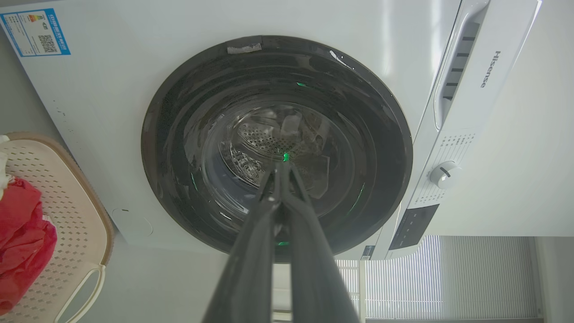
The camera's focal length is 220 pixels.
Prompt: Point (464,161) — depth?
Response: 17.7 in.

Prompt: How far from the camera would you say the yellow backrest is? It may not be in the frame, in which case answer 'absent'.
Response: absent

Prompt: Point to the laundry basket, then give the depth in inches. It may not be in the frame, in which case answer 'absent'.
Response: (76,216), 15.9 in

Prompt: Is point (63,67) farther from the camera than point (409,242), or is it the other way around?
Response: Point (409,242).

